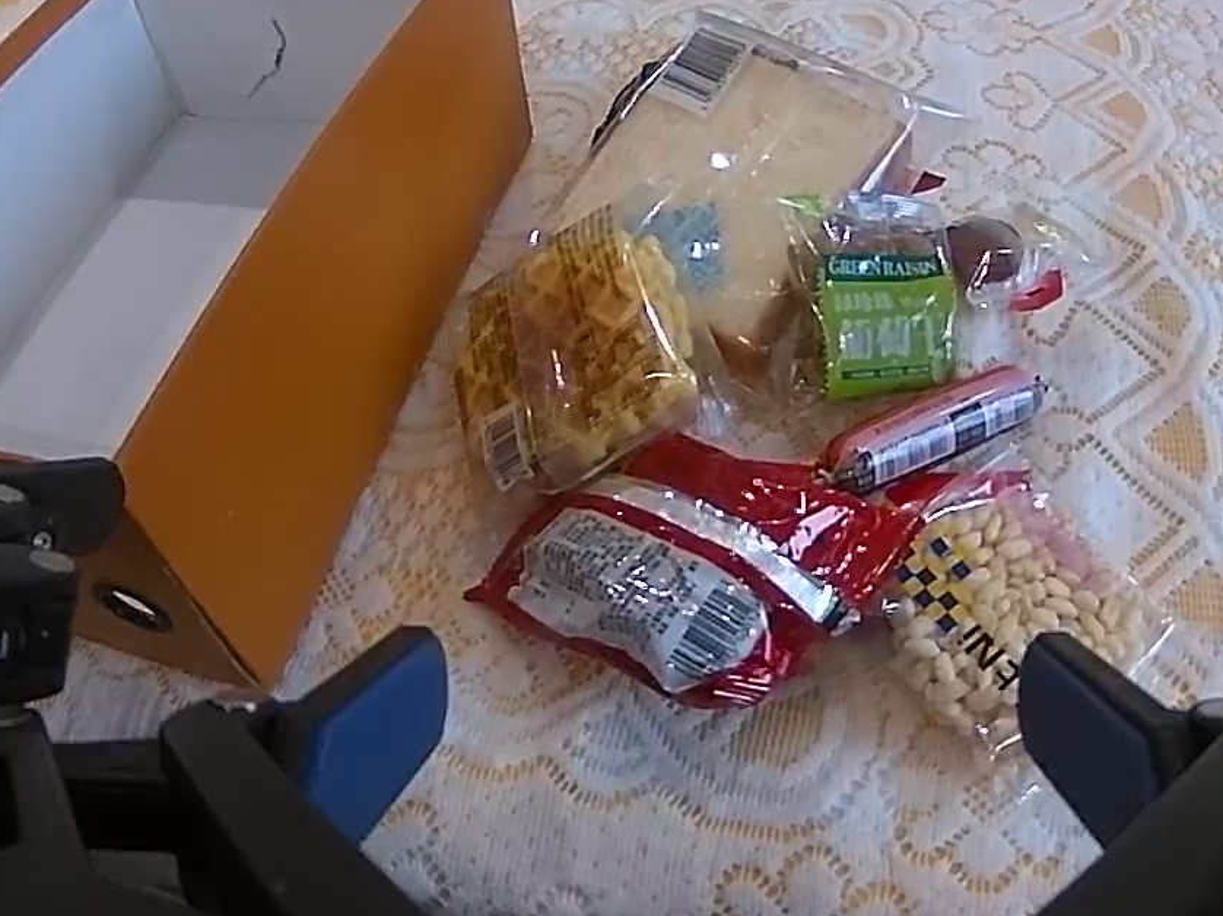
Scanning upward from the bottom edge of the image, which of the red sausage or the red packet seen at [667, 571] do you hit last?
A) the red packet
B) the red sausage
B
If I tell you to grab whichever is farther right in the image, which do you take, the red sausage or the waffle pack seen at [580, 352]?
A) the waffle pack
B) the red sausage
B
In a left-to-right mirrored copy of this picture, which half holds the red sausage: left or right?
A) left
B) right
A
